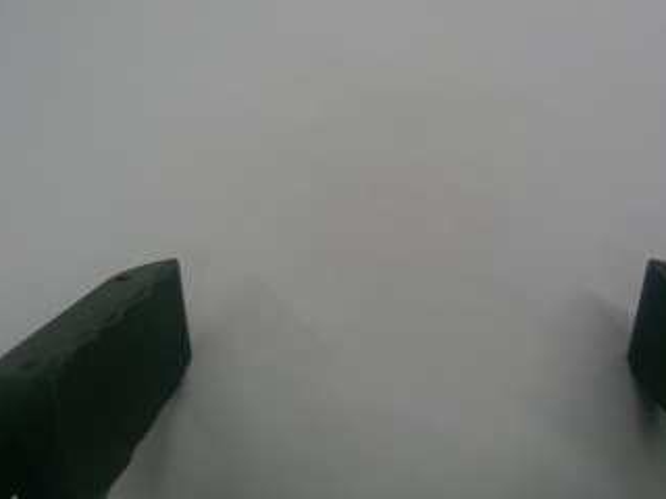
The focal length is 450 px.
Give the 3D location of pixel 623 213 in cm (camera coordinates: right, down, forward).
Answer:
(7.0, -0.9, 10.4)

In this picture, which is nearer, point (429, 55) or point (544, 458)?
point (544, 458)

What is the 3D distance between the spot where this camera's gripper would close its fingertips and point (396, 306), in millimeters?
15

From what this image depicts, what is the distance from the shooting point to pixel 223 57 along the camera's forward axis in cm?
13.6

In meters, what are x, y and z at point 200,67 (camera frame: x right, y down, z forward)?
(-0.038, -0.053, 0.135)

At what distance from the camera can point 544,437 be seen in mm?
84

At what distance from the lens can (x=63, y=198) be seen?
11.7cm

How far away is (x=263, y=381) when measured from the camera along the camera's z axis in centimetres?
9.4

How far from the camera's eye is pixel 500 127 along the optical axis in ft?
0.39

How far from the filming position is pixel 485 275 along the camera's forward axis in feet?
0.33

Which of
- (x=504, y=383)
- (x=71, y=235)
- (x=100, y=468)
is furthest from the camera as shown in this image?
(x=71, y=235)

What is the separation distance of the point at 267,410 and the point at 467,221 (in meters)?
0.06

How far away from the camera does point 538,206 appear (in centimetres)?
10.7

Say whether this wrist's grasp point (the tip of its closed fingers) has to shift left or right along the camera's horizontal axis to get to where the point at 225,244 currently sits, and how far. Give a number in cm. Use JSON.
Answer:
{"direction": "left", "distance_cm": 4.2}

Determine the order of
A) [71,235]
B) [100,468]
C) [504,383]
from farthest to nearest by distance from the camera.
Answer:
[71,235], [504,383], [100,468]

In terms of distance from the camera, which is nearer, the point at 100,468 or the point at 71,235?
the point at 100,468

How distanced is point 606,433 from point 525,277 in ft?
0.11

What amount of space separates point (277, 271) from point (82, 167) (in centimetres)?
6.1

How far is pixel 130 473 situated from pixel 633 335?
9.7 cm

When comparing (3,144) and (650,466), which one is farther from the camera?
(3,144)

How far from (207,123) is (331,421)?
0.08 m

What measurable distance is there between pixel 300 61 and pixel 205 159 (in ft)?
0.14

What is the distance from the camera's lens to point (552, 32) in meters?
0.13

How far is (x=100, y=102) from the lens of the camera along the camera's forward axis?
13.2cm

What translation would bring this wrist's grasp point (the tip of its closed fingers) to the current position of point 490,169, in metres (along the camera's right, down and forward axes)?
(0.023, -0.027, 0.001)

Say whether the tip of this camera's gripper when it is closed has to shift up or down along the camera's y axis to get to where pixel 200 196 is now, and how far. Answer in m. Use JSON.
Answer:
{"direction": "up", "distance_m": 0.019}

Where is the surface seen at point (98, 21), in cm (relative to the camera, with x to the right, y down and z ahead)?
(-7.4, -7.2, 14.8)
